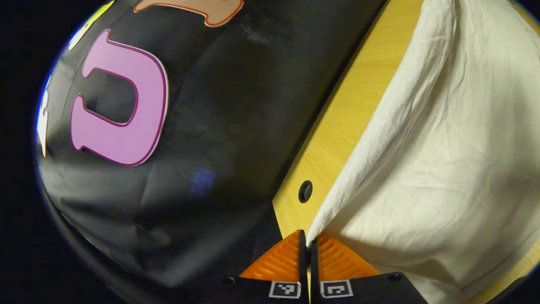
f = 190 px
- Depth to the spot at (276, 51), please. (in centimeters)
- approximately 34.4 cm
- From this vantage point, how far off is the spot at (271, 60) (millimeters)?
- approximately 349 mm
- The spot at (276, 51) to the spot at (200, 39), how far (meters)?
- approximately 0.167 m
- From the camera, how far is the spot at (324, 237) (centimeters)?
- approximately 10.8 cm
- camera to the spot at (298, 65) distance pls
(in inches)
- approximately 14.5 in
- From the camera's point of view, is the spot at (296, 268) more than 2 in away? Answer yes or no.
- yes
